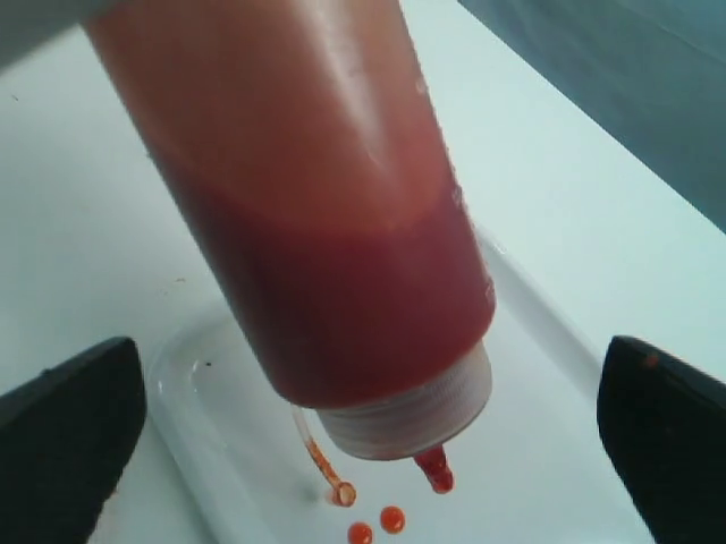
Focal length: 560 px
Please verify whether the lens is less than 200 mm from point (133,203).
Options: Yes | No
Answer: No
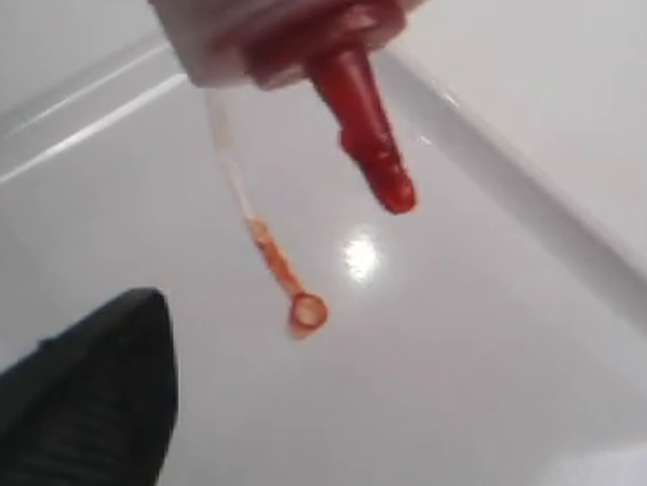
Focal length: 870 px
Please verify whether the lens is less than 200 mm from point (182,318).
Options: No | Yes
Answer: Yes
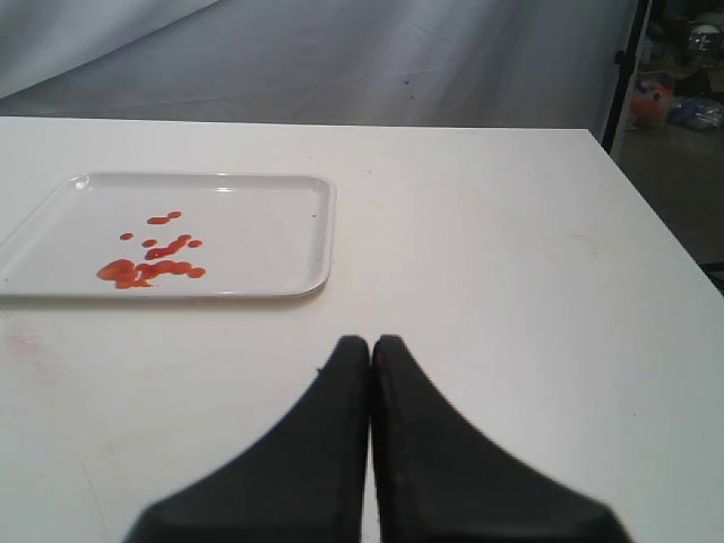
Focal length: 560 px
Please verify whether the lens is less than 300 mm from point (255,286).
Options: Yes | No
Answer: No
